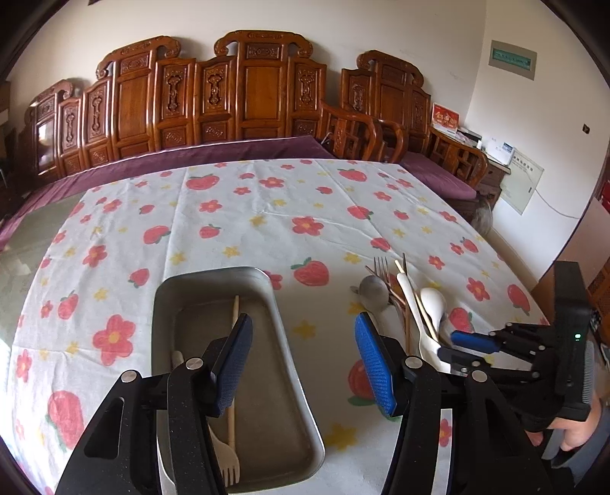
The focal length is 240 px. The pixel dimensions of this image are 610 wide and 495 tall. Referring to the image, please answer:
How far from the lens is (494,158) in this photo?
123.3 centimetres

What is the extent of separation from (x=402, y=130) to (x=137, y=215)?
0.894 m

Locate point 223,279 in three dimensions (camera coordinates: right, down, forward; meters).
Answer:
(-0.088, 0.022, 0.244)

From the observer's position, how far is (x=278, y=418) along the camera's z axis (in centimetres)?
18.2

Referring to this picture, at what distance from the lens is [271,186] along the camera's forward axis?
48.7 cm

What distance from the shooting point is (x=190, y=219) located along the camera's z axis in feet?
1.241

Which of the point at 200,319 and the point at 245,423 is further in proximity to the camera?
the point at 200,319

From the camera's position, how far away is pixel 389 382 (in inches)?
2.83

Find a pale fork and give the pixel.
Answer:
[228, 464]

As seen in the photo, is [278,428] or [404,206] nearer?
[278,428]

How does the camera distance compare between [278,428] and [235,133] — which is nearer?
[278,428]

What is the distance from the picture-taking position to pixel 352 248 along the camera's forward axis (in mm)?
370

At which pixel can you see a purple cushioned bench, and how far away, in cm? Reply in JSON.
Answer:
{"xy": [228, 152], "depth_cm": 90.8}

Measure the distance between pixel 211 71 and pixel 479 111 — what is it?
2004 millimetres

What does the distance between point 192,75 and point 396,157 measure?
1065 mm

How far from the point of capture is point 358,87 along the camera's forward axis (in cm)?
108.5

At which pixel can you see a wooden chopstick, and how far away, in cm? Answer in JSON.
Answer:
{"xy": [231, 425], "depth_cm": 16.9}

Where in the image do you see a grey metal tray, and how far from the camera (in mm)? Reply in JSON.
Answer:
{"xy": [297, 431], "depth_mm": 175}

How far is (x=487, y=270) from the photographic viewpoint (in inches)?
15.00

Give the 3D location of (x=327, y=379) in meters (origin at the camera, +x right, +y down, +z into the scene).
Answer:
(0.023, 0.123, 0.218)

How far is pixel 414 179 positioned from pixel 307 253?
53.2cm
